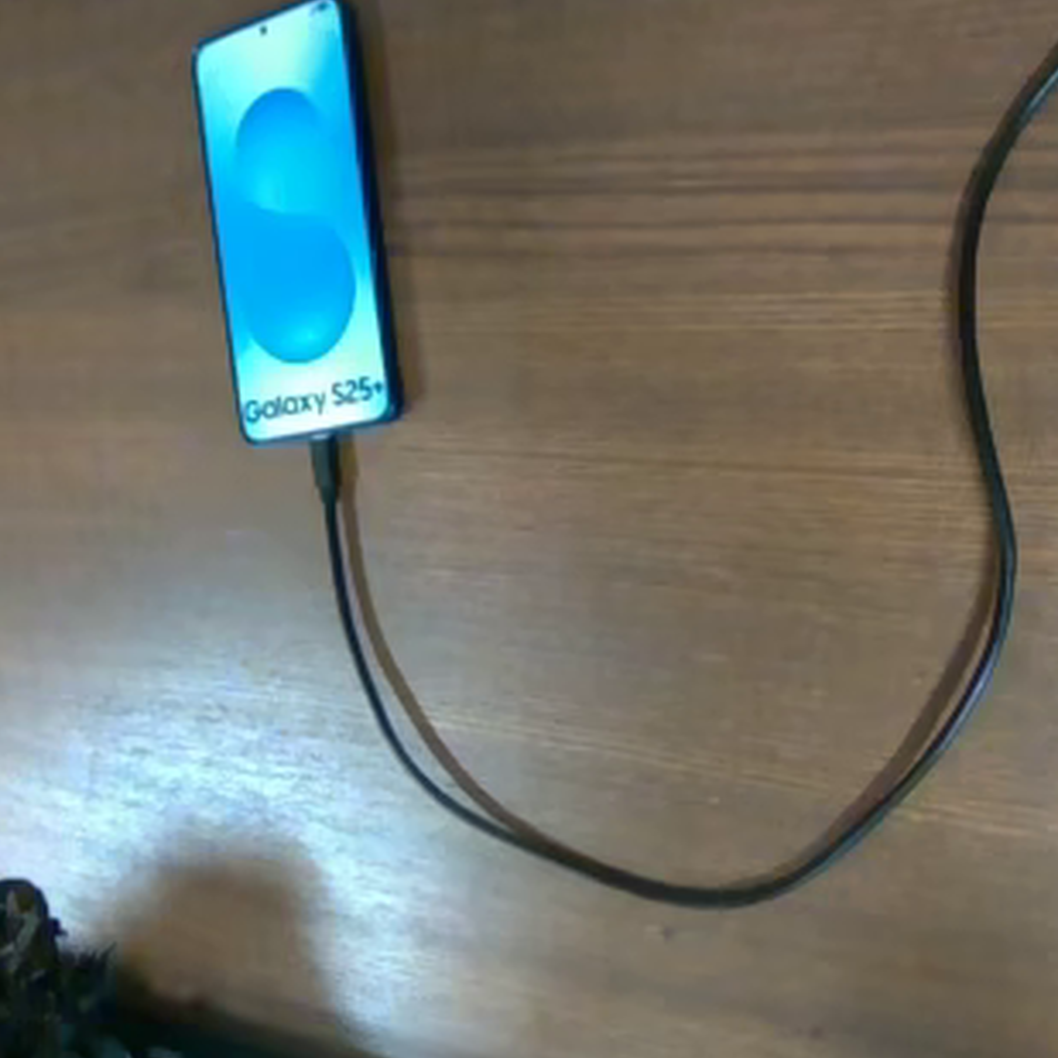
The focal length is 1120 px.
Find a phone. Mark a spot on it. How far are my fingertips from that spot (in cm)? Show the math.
Where the fingertips would meet: at (597, 949), depth ≈ 9.5 cm
Phone: at (279, 70), depth ≈ 41.9 cm
Forward = object depth - fingertip depth = 41.9 - 9.5 = 32.4 cm
Right of the fingertips ≈ -12.1 cm
Down from the fingertips ≈ -21.3 cm
Distance = √(forward² + right² + down²) = √(32.4² + (-12.1)² + (-21.3)²) = 40.6 cm
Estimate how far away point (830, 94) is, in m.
0.343
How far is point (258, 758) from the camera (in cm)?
45.9
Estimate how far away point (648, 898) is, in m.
0.389
